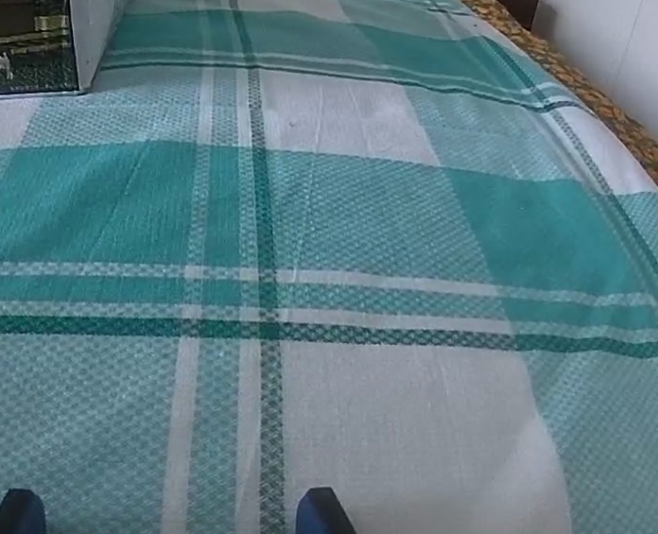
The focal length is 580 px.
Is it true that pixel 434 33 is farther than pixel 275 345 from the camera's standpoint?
Yes

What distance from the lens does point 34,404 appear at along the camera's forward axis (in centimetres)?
12.6

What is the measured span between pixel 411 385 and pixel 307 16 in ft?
0.961

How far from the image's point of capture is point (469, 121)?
0.942 ft

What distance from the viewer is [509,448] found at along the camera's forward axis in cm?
14.7

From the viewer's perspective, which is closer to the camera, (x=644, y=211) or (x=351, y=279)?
(x=351, y=279)

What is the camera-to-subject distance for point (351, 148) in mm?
243

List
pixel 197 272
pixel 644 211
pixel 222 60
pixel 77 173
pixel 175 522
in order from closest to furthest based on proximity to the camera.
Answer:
pixel 175 522 < pixel 197 272 < pixel 77 173 < pixel 644 211 < pixel 222 60

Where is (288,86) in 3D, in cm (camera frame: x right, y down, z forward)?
(-1.6, -8.9, 27.8)

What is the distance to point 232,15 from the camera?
1.153 feet

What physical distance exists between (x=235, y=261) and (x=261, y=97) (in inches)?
4.51

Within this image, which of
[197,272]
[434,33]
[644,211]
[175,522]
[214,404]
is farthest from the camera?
[434,33]

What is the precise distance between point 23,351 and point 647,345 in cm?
20.8

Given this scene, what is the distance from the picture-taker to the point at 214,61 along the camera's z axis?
289mm

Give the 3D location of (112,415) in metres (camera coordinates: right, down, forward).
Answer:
(-0.051, 0.036, 0.129)

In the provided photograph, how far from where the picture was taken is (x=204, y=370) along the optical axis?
145 mm

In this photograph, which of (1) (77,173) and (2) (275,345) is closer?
(2) (275,345)

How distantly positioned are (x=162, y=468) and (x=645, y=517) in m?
0.136

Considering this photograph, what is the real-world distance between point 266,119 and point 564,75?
1279 millimetres

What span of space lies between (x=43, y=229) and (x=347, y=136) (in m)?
0.135

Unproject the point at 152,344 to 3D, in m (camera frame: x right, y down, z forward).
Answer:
(-0.047, 0.020, 0.148)

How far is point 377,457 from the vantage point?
137mm

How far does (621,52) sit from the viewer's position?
6.544 feet
